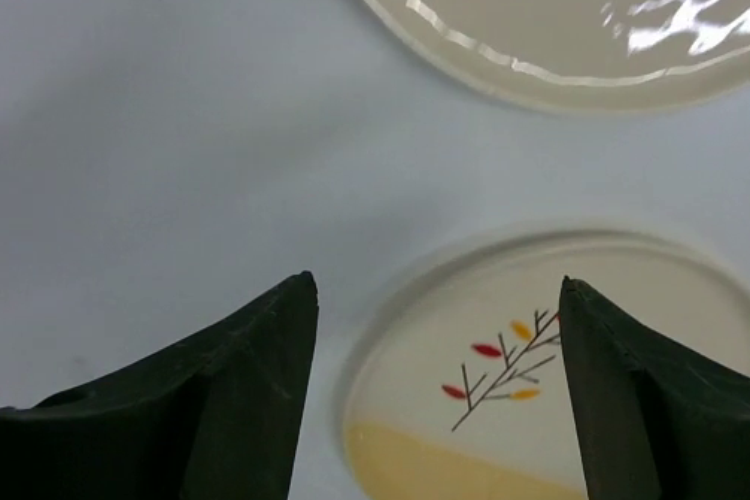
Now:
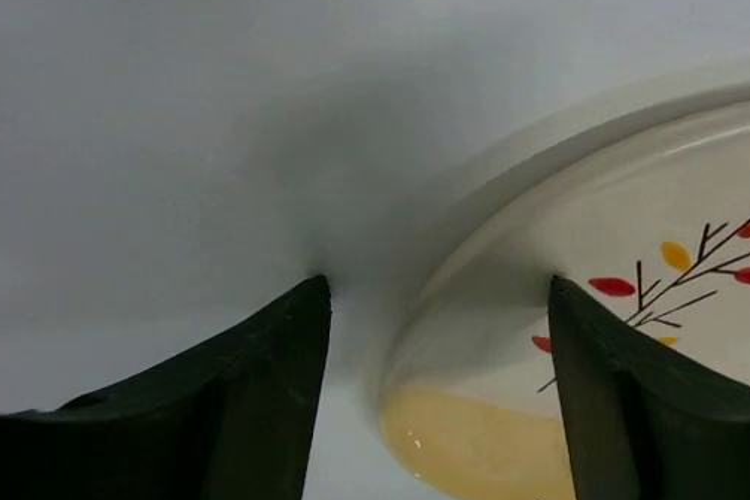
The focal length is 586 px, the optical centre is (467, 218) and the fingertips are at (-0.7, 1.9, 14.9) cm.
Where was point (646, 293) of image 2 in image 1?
[509, 356]
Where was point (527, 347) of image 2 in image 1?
[440, 393]
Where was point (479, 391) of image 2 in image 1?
[409, 425]
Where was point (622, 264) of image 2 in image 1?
[491, 334]
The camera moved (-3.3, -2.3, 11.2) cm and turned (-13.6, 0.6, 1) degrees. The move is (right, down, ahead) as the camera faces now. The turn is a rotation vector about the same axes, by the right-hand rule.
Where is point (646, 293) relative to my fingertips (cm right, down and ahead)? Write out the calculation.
Same point in image 1: (509, 356)
Lens distortion: small
Corrected for the turn = (509, 356) rotated by (13.6, -0.6, -1) degrees = (503, 214)
Disparity in x = 503 - 646 = -143 px
Pixels from centre = 503 - 467 = 36 px
Depth = (focal length * move right - pixels from centre * move ahead) / disparity = (586 * (-3.3) - 36 * 11.2) / (-143) = (-1933.8 - 403.2) / (-143) = -2337 / (-143) = 16.3 cm
Right of the camera = (x - centre x) * depth / focal length = (646 - 467) * 16.3 / 586 = 5.0 cm
Down from the camera = (y - centre y) * depth / focal length = (293 - 218) * 16.3 / 586 = 2.1 cm
From the fingertips = (right, down, depth) - fingertips = (5.0, 2.1, 16.3) - (-0.7, 1.9, 14.9) = (5.7, 0.2, 1.4) cm
Would closing now pinch that exact spot? no
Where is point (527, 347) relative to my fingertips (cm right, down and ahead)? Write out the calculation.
Same point in image 1: (440, 393)
Lens distortion: small
Corrected for the turn = (440, 393) rotated by (13.6, -0.6, -1) degrees = (437, 250)
Disparity in y = 250 - 347 = -97 px
Pixels from centre = 250 - 218 = 32 px
Depth = (focal length * move down - pixels from centre * move ahead) / disparity = (586 * (-2.3) - 32 * 11.2) / (-97) = (-1347.8 - 358.4) / (-97) = -1706.2 / (-97) = 17.6 cm
Right of the camera = (x - centre x) * depth / focal length = (527 - 467) * 17.6 / 586 = 1.8 cm
Down from the camera = (y - centre y) * depth / focal length = (347 - 218) * 17.6 / 586 = 3.9 cm
From the fingertips = (right, down, depth) - fingertips = (1.8, 3.9, 17.6) - (-0.7, 1.9, 14.9) = (2.5, 2.0, 2.7) cm
Would closing now pinch that exact spot? no
